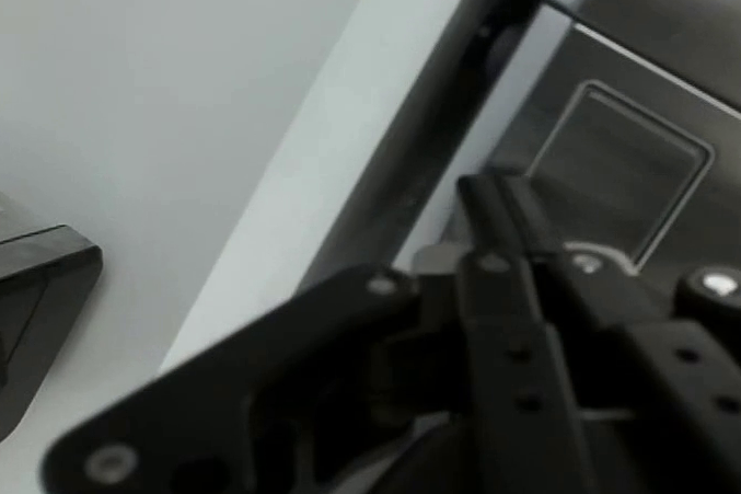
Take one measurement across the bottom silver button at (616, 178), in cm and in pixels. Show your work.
Physical size ≈ 3.1 cm
Edges: (550, 135), (674, 216)
Apparent size = √((674 - 550)² + (216 - 135)²) = 148 px
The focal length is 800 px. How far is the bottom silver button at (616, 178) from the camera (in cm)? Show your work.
Distance = focal length × physical size / apparent size = 800 × 3.1 / 148 = 16.8 cm
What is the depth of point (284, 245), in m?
0.180
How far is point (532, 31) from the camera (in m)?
0.173
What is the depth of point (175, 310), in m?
0.587
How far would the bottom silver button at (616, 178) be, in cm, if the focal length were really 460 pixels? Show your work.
Distance = focal length × physical size / apparent size = 460 × 3.1 / 148 = 9.6 cm
